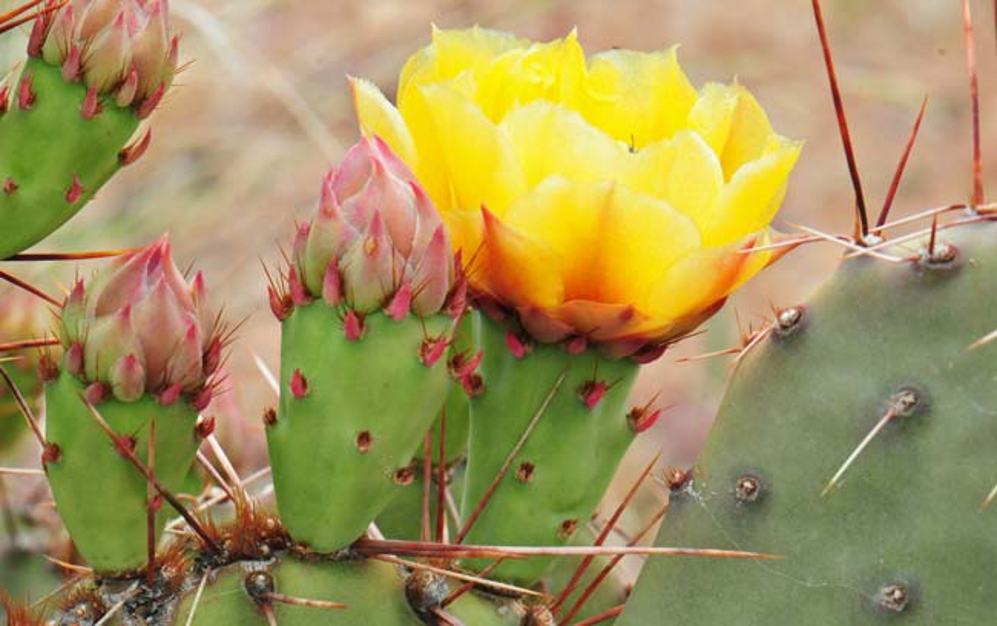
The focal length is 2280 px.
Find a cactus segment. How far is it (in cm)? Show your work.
Position in the image: (548, 450)
Endpoints: (514, 579), (560, 349)
Size in the image = √((560 − 514)² + (579 − 349)²) = 235 px
True size ≈ 3.7 cm
Distance from the camera = focal length × true size ÷ size in the image = 2280 × 3.7 ÷ 235 = 35.9 cm
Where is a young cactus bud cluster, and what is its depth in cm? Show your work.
Position in the image: (359, 349)
Endpoints: (329, 551), (384, 143)
Size in the image = √((384 − 329)² + (551 − 143)²) = 412 px
True size ≈ 5.9 cm
Distance from the camera = focal length × true size ÷ size in the image = 2280 × 5.9 ÷ 412 = 32.7 cm
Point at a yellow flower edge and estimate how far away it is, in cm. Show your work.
Position in the image: (588, 181)
Endpoints: (352, 83), (775, 258)
Size in the image = √((775 − 352)² + (258 − 83)²) = 458 px
True size ≈ 6.8 cm
Distance from the camera = focal length × true size ÷ size in the image = 2280 × 6.8 ÷ 458 = 33.9 cm
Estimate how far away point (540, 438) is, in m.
0.361
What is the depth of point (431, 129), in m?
0.345
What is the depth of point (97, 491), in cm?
33.6
